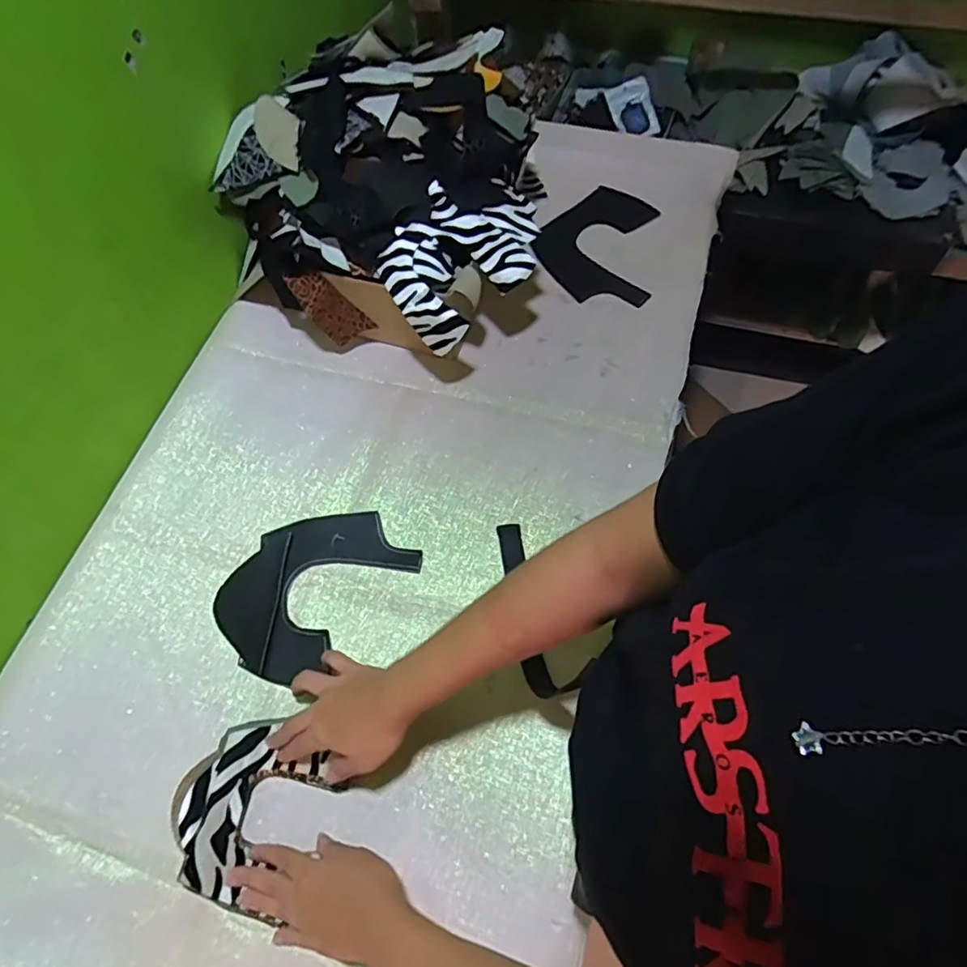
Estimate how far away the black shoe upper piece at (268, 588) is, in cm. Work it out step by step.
Opposite edges: (378, 515), (238, 658)
True size ≈ 21.0 cm
Apparent size = √((378 - 238)² + (658 - 515)²) = 200 px
Focal length ≈ 580 px
Distance = focal length · true size / apparent size = 580 · 21.0 / 200 = 60.9 cm
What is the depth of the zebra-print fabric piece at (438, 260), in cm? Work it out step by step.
Opposite edges: (402, 316), (526, 198)
True size ≈ 18.9 cm
Apparent size = √((526 - 402)² + (316 - 198)²) = 171 px
Distance = focal length · true size / apparent size = 580 · 18.9 / 171 = 64.1 cm
